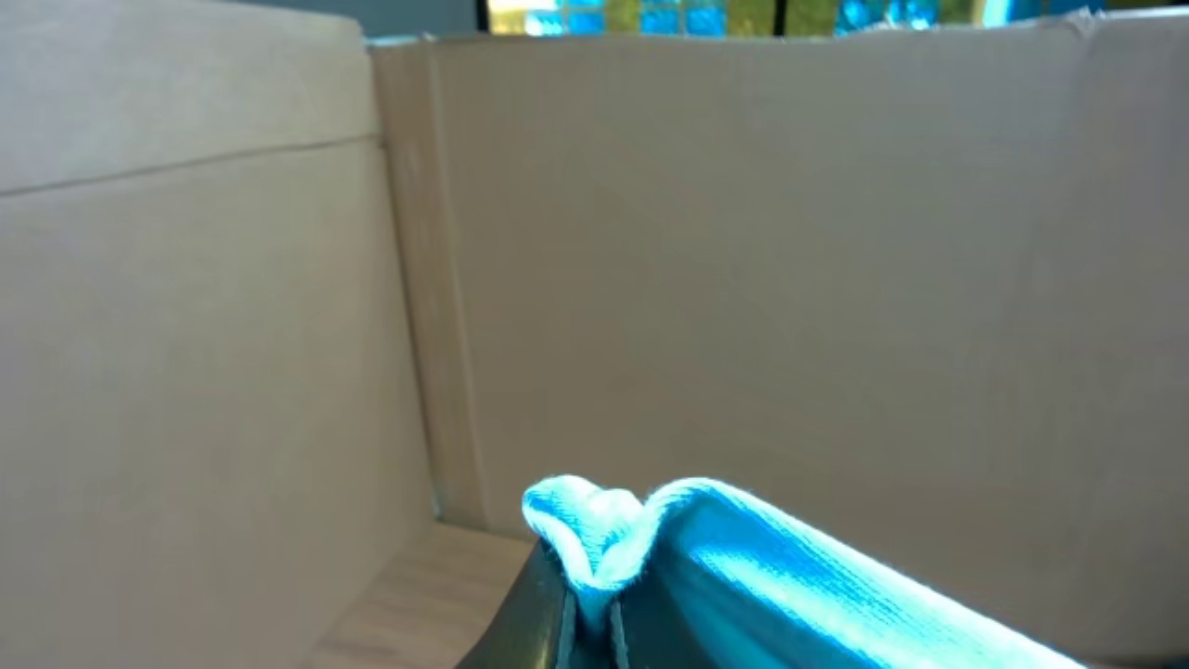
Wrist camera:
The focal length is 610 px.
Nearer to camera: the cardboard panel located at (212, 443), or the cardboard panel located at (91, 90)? Should be the cardboard panel located at (91, 90).
